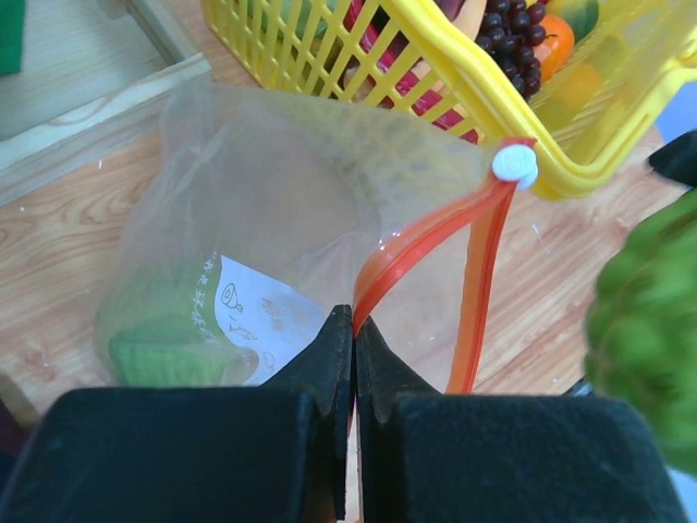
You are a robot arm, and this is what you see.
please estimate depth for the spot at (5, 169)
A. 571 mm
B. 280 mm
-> B
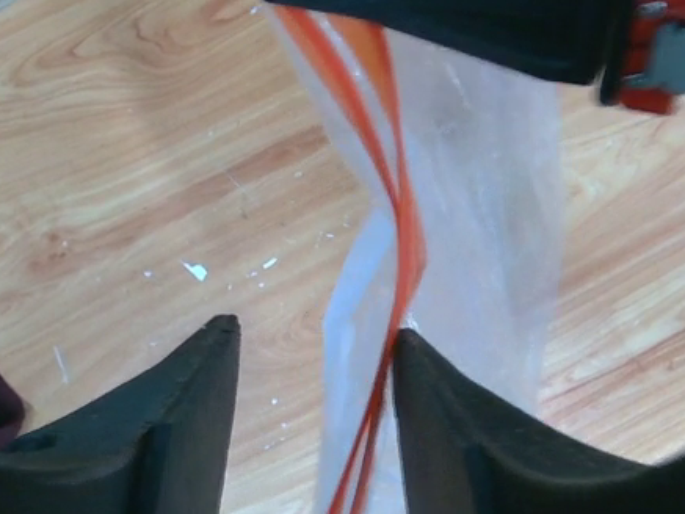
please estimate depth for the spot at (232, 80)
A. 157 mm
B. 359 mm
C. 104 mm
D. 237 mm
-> B
